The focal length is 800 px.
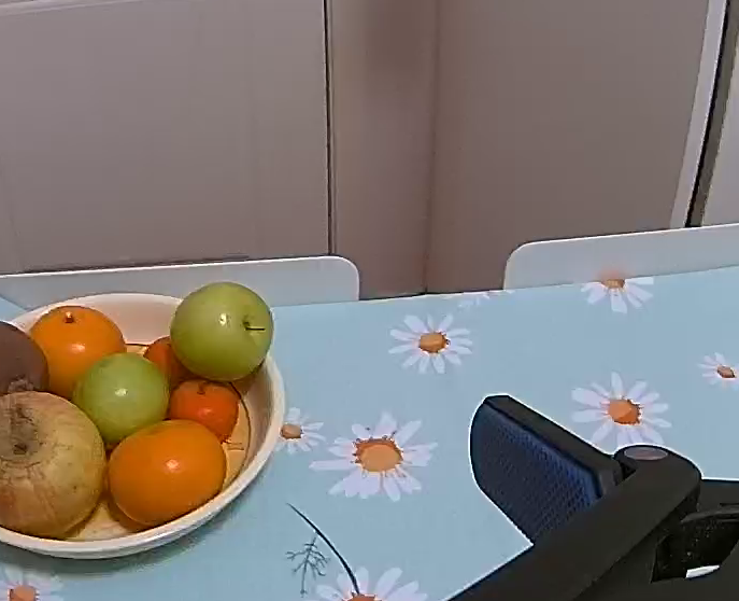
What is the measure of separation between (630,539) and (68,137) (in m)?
1.403

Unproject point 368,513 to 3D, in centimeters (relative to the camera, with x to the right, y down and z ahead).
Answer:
(0.2, 11.0, 41.0)

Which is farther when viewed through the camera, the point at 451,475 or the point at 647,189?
the point at 647,189

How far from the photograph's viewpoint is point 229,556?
15.02 inches

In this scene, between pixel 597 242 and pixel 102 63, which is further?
pixel 102 63

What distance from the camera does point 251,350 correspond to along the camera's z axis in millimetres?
424

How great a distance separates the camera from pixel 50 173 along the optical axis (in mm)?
1367

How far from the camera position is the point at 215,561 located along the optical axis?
378 millimetres

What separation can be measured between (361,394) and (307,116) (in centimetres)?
98.9

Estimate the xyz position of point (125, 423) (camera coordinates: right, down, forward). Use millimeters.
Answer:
(-121, 64, 389)

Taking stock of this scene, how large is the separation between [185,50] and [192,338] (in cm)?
98.9

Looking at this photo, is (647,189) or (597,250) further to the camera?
(647,189)

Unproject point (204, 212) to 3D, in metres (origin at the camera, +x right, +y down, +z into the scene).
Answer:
(-0.307, -0.163, 1.474)

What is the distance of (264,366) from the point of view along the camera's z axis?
1.466ft

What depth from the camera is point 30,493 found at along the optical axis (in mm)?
335

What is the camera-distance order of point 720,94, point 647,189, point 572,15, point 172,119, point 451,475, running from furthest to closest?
1. point 172,119
2. point 572,15
3. point 647,189
4. point 720,94
5. point 451,475

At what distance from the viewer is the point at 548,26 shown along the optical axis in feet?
2.825

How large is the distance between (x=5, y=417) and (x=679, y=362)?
41.0 cm

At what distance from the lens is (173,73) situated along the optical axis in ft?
4.266

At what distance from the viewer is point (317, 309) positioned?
54.0cm

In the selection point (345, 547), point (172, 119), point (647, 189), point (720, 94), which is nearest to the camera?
point (345, 547)

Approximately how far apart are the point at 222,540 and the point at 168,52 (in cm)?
106.8

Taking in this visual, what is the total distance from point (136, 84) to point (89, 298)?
0.921 m
